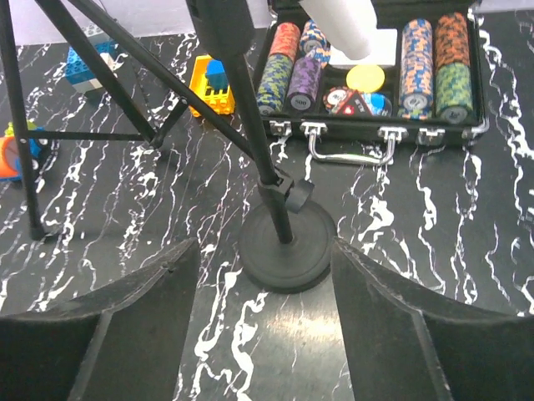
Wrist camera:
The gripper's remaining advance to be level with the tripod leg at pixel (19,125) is 19.9 centimeters.
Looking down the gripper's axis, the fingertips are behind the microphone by 12.0 centimeters.
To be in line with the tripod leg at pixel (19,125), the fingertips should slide 25.8 centimeters left.
